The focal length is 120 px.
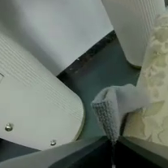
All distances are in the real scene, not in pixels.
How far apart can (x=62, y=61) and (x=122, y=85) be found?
0.485 meters

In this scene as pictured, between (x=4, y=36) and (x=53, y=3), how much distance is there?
0.450 m

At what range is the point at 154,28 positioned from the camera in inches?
8.46

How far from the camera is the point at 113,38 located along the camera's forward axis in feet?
3.277

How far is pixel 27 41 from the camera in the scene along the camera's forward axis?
0.760m

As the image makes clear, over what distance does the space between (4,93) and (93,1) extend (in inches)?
30.95

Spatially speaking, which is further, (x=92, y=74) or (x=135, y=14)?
(x=92, y=74)

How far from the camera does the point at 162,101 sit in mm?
128

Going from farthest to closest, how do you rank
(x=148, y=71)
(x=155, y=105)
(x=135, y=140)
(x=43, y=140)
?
(x=43, y=140)
(x=148, y=71)
(x=155, y=105)
(x=135, y=140)

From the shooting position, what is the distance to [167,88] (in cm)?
13.2

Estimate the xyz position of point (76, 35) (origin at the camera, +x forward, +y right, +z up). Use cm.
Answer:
(86.9, -6.2, 35.3)

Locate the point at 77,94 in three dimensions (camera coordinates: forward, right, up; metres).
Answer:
(0.873, -0.046, -0.074)

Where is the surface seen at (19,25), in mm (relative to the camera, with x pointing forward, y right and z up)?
(692, -403, 344)

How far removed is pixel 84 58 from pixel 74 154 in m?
0.955

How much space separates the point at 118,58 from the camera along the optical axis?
0.849m

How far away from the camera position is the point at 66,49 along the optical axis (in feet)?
2.939

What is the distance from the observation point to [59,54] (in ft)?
2.952

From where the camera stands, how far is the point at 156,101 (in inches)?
5.26

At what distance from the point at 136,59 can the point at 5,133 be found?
70.6 cm

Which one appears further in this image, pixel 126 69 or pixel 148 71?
pixel 126 69

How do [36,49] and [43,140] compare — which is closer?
[43,140]

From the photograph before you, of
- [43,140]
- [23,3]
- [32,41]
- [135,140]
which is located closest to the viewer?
[135,140]

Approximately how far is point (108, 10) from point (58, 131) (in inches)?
23.70
